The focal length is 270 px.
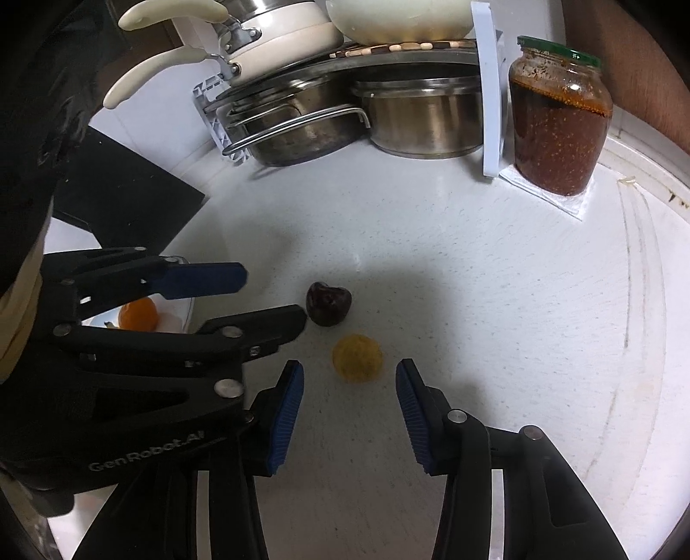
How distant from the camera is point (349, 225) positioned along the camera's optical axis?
8.75 inches

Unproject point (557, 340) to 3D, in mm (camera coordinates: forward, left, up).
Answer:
(124, -127, -27)

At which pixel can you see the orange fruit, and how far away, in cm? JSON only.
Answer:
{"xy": [138, 313], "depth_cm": 19.3}

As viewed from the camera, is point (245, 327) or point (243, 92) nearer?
point (245, 327)

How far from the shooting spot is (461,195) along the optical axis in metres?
0.21

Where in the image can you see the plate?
(183,307)

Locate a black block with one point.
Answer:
(125, 198)

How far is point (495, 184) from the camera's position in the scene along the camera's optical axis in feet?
0.69

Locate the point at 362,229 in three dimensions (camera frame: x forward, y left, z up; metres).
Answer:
(0.216, -0.011, 0.055)

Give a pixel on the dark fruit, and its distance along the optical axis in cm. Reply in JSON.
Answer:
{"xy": [328, 303], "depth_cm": 15.7}

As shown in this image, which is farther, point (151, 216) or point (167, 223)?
point (167, 223)

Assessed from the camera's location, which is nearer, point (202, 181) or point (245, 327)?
point (245, 327)

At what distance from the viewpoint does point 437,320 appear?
0.508 ft

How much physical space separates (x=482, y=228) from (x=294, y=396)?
178 millimetres

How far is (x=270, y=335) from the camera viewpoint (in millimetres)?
104

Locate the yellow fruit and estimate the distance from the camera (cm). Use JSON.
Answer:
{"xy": [357, 358], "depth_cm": 13.4}

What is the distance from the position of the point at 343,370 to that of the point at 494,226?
15.8 centimetres

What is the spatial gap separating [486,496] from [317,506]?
0.11 meters

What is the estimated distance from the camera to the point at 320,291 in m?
0.16

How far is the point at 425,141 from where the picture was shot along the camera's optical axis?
0.24 m

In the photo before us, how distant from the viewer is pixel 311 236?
0.745ft

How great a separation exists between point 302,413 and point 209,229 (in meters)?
0.26
